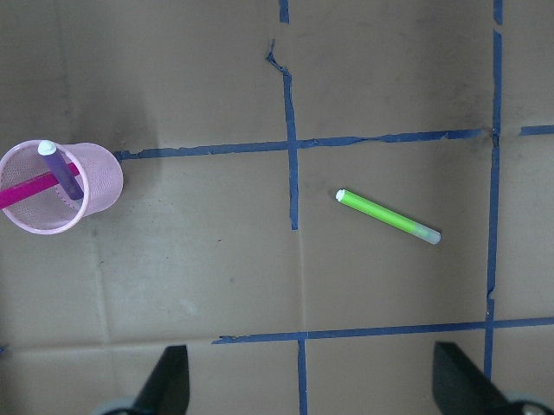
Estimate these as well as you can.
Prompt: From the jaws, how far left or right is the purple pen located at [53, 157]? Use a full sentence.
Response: The lateral move that lines the hand up with the purple pen located at [53, 157] is 21.5 centimetres to the left.

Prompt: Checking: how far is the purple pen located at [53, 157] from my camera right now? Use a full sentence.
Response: The camera depth at the purple pen located at [53, 157] is 35.8 centimetres.

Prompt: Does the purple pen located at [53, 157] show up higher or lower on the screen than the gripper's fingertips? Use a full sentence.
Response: The purple pen located at [53, 157] is higher in the 2D image.

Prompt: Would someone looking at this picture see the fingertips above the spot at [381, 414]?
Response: Yes.

